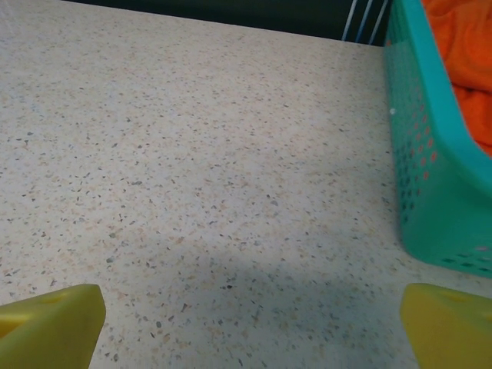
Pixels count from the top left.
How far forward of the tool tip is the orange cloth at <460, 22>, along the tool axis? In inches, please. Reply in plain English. The approach-axis offset between the TCP and the orange cloth at <460, 22> is 8.7 in.
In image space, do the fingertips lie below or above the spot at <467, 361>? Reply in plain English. The fingertips appear above the spot at <467, 361> in the photo.
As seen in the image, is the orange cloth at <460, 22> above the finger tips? Yes.
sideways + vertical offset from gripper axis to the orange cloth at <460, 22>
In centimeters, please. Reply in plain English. In the gripper's own frame, pointing the fingers straight at the orange cloth at <460, 22> calls for a shift of 17.8 cm right and 8.6 cm up.
